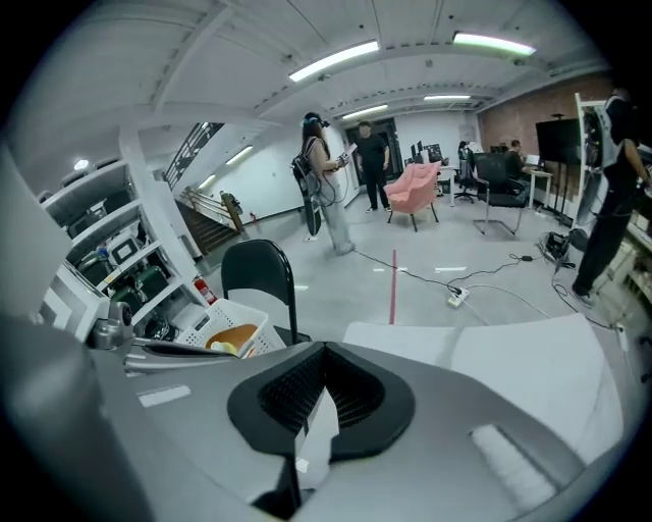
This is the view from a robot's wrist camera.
Depth comparison of the point at (400, 178) and the pink armchair at pixel (419, 184): the farther is the point at (400, 178).
The estimated depth of the point at (394, 311) from the camera is 1.0 m.
Taking depth into account, the pink armchair at pixel (419, 184) and the point at (206, 149) are 5.1 m apart.
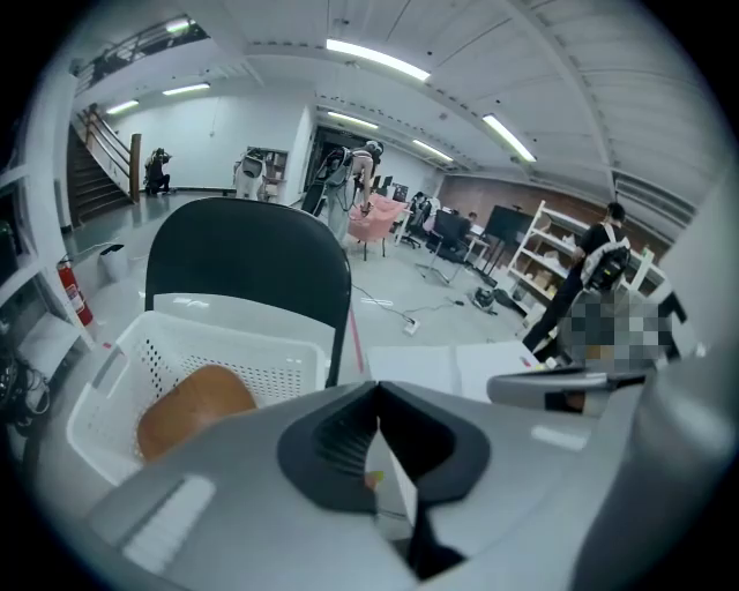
Depth comparison of the point at (439, 337) and the point at (495, 270): the farther is the point at (495, 270).
The estimated depth of the point at (308, 307) from the camera is 0.3 m.
Taking depth into account, the point at (261, 222) and the point at (308, 307) are 0.2 m apart.
